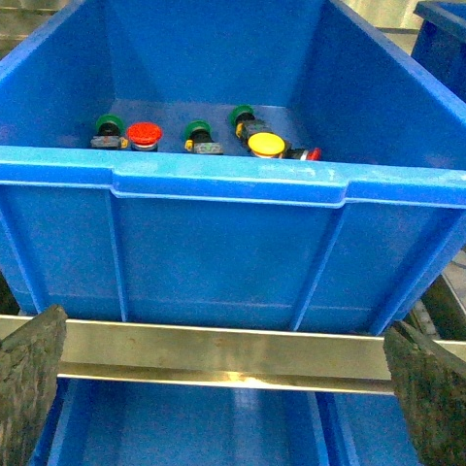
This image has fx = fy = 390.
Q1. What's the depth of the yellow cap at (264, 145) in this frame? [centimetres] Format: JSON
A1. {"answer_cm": 50.2}

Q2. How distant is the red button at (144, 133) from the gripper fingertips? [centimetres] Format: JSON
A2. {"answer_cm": 44.0}

